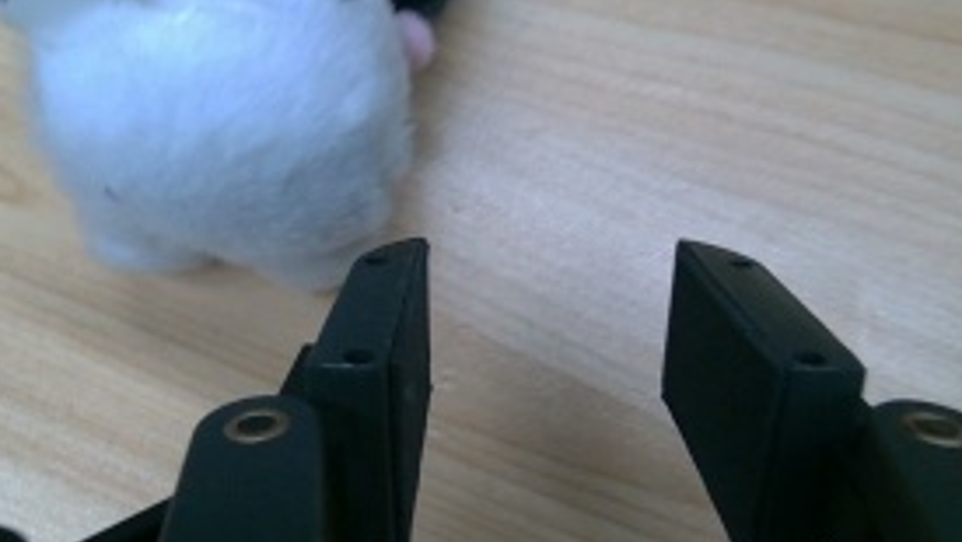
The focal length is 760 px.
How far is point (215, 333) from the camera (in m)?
0.13
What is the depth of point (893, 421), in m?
0.07
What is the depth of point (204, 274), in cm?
13.6
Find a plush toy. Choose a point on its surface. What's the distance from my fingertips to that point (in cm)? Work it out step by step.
Where the fingertips would meet: pixel (548, 320), depth ~ 11.2 cm
Plush toy: pixel (225, 117), depth ~ 9.2 cm
Forward = object depth - fingertip depth = 9.2 - 11.2 = -2.0 cm
Right of the fingertips ~ -4.1 cm
Down from the fingertips ~ -2.6 cm
Distance = sqrt(forward**2 + right**2 + down**2) = sqrt((-2.0)**2 + (-4.1)**2 + (-2.6)**2) = 5.3 cm
